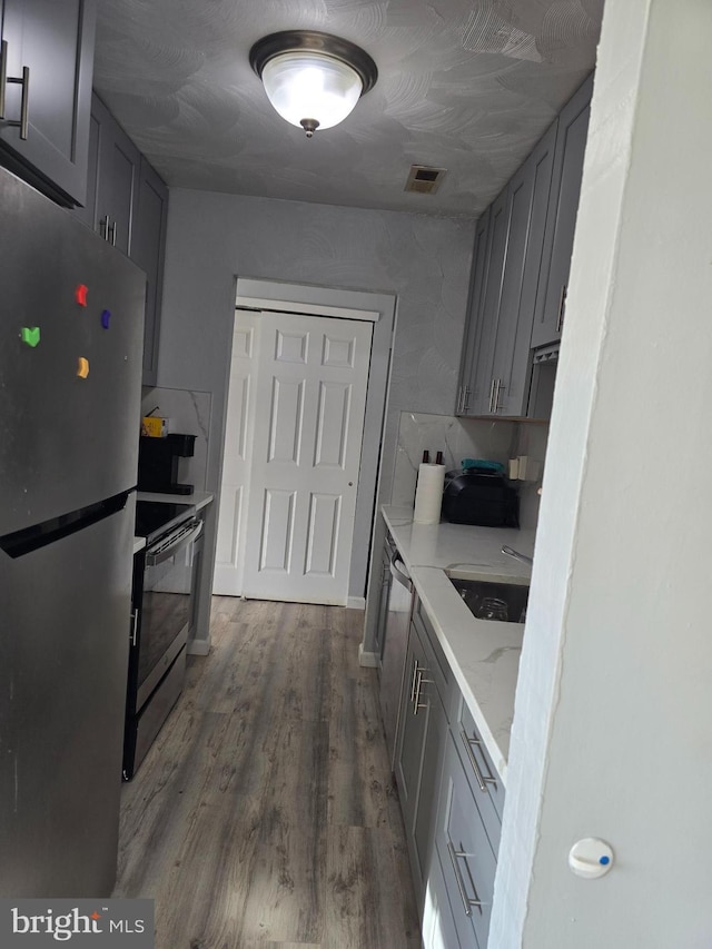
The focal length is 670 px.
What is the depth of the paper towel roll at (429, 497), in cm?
330.7
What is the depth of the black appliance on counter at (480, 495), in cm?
338.1
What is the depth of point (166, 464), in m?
3.326
